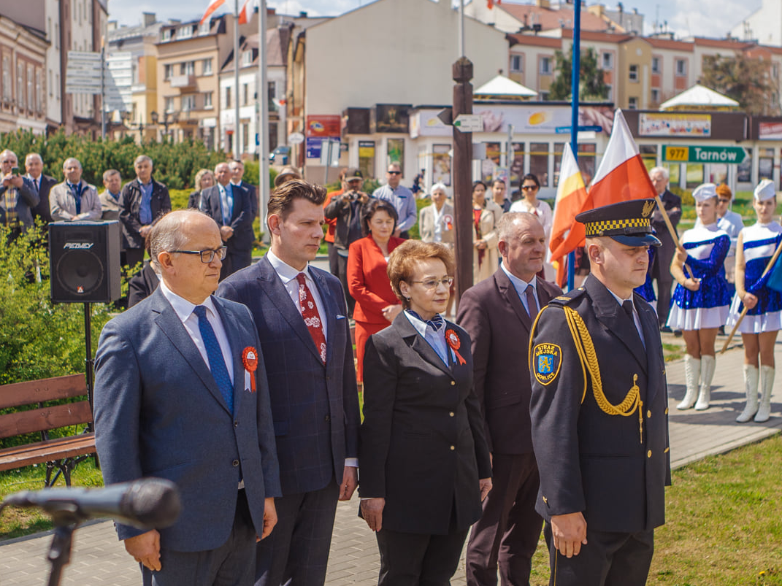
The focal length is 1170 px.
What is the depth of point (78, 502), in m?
2.316
